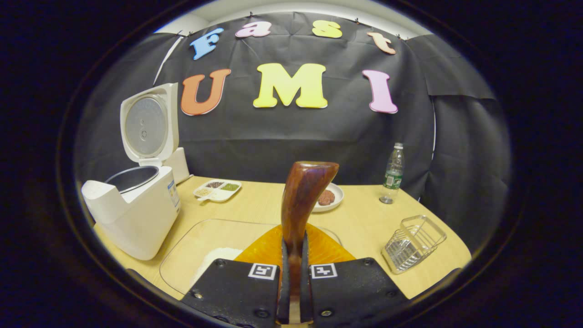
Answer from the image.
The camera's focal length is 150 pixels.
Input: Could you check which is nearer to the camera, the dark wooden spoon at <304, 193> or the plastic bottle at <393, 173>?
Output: the dark wooden spoon
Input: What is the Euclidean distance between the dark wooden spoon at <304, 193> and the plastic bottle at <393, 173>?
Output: about 443 millimeters
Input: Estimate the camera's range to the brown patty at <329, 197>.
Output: about 454 millimeters
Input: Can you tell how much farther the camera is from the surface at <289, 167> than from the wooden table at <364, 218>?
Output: about 327 millimeters
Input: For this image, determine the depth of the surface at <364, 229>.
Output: about 304 millimeters
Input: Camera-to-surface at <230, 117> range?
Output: about 620 millimeters
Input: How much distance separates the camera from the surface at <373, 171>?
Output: about 685 millimeters
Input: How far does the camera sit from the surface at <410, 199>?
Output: about 413 millimeters
